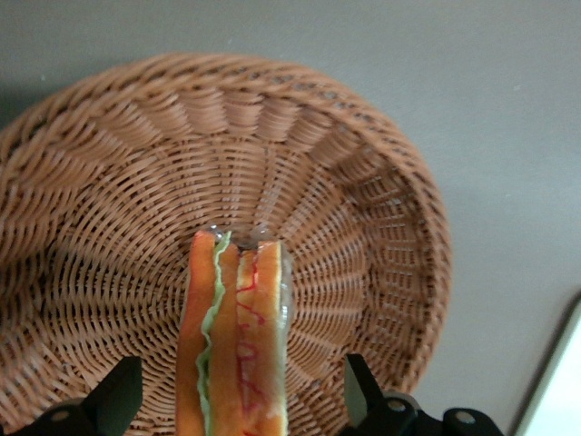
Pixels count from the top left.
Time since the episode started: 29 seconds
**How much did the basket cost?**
I can't tell the basket's price from the photo.

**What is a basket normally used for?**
Holding or carrying things

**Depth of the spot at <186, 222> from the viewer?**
8.6 in.

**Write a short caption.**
A robot gripper reaches over a woven basket holding what looks like a hot dog in clear wrap.

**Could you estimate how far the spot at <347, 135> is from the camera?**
8.1 in.

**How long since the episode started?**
29 seconds

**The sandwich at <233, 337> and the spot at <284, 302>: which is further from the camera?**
The spot at <284, 302>.

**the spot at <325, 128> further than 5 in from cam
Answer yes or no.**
Yes.

